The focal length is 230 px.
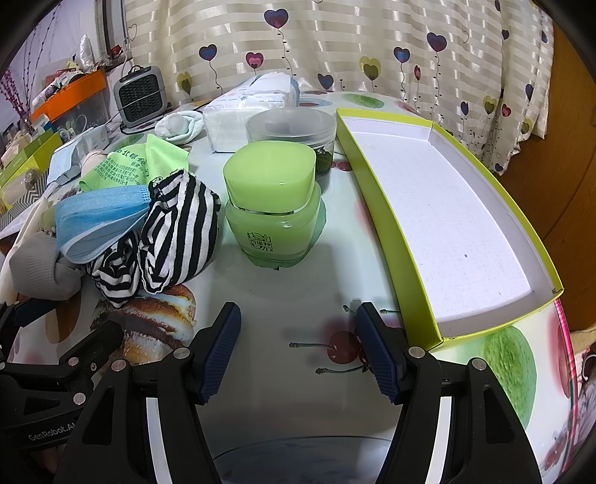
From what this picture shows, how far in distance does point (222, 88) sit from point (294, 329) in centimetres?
60.3

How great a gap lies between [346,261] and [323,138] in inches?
3.30

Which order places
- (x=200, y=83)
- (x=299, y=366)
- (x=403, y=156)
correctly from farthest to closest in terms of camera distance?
(x=200, y=83) → (x=403, y=156) → (x=299, y=366)

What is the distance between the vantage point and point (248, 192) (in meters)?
0.105

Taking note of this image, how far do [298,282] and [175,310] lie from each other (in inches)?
3.09

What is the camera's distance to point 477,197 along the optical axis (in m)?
0.189

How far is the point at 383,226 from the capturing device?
5.59 inches

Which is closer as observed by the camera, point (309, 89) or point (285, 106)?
point (285, 106)

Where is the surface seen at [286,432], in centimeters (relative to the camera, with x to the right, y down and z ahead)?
(-0.5, 8.8, 8.4)

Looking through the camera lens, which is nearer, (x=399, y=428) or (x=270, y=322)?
(x=399, y=428)

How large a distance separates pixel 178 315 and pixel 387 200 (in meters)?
0.144

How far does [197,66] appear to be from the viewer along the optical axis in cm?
39.8

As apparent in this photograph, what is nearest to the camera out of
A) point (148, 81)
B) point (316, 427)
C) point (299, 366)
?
point (316, 427)

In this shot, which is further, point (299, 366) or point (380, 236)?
point (380, 236)

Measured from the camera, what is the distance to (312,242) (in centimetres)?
15.6

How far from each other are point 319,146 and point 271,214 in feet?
0.220

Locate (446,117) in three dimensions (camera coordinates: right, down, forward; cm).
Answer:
(49.6, -44.0, 54.4)

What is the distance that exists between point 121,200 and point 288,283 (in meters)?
0.134

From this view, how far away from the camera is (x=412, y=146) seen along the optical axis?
252mm

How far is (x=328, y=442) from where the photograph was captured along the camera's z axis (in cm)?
8.0

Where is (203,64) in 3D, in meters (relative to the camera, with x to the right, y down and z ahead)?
(-0.231, -0.463, 0.396)

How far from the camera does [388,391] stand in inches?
2.60

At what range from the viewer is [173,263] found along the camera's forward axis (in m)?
0.121
